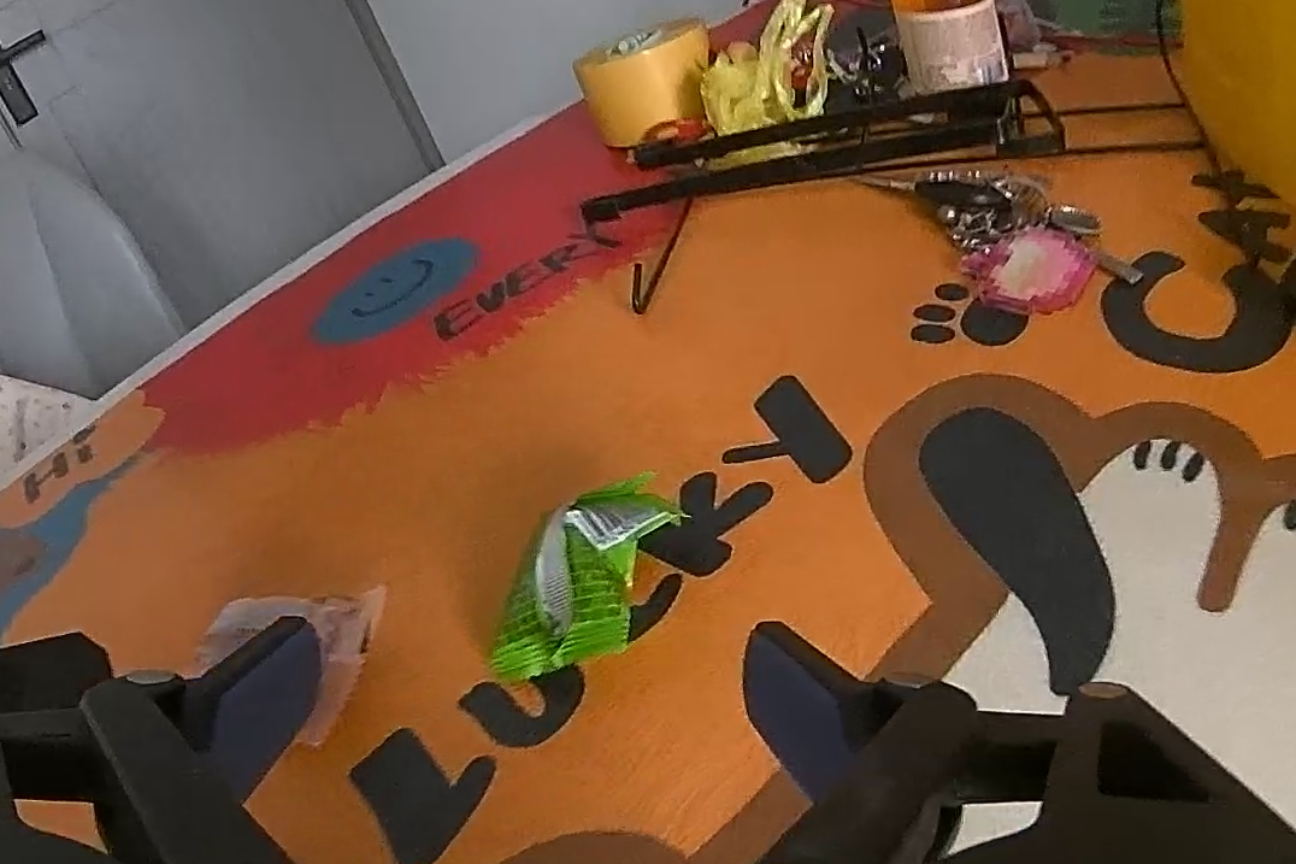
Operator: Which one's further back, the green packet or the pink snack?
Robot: the pink snack
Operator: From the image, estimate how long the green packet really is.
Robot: 5.6 cm
